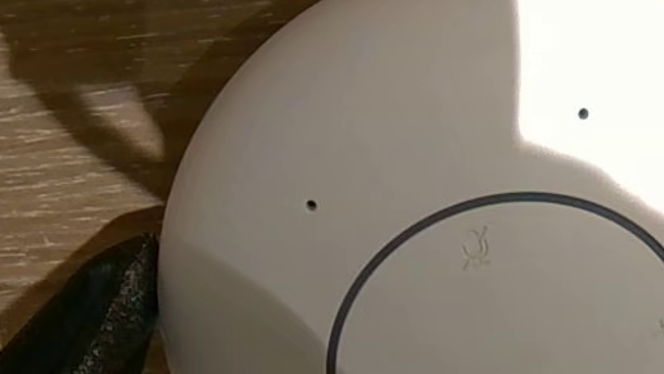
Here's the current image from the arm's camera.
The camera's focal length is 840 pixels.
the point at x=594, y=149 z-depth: 98 millimeters.
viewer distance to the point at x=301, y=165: 104 millimeters.
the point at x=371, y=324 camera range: 106 millimeters.
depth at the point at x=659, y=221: 99 millimeters.
